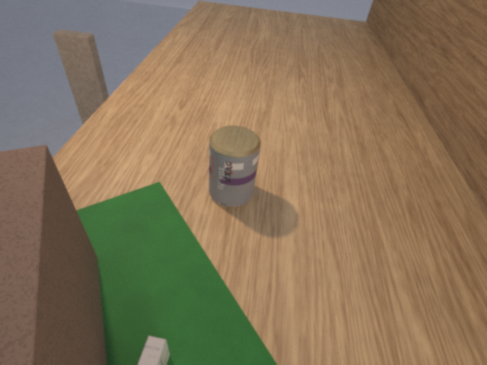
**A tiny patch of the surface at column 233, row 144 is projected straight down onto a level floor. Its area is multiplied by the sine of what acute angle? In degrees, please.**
90

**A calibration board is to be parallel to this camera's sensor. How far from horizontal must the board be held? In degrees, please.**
47

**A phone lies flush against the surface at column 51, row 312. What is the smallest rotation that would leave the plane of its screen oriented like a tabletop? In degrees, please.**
90

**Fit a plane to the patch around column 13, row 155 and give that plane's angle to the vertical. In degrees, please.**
90

